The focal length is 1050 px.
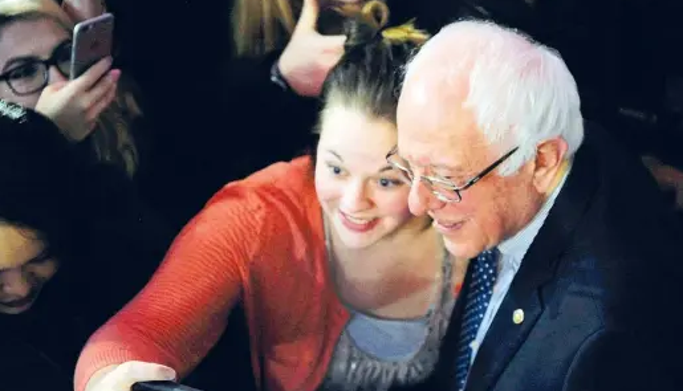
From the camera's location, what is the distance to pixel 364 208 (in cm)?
215

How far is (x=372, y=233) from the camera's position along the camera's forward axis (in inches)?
86.2

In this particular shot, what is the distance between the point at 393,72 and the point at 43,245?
79 cm

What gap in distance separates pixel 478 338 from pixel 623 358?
0.34 m

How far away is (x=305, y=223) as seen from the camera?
86.2 inches

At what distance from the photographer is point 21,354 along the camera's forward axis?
7.22ft

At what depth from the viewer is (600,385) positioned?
6.45 feet

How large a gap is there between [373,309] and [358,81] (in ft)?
1.59

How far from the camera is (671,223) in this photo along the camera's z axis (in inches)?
84.2

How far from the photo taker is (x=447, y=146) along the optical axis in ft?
6.54

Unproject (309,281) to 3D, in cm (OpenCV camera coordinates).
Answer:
(-7, 18, 222)

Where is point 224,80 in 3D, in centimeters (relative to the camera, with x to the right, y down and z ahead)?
(-24, -24, 217)

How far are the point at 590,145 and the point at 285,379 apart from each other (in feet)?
2.62

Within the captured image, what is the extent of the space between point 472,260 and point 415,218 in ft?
0.53

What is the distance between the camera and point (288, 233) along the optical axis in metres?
2.18

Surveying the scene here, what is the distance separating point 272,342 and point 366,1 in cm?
74

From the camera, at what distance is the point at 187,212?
2197 mm

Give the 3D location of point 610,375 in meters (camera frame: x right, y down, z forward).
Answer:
(0.50, 0.33, 1.97)
